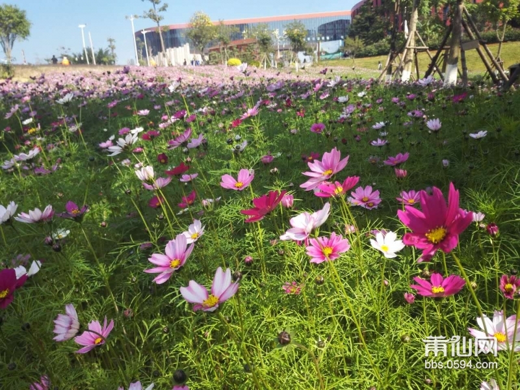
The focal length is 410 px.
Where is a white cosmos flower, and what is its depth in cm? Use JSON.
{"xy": [387, 244], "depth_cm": 64.7}
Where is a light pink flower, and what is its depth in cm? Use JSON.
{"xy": [216, 292], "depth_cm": 61.7}
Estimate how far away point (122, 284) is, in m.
0.717
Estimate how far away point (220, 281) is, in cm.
61.8
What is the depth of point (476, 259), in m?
0.686
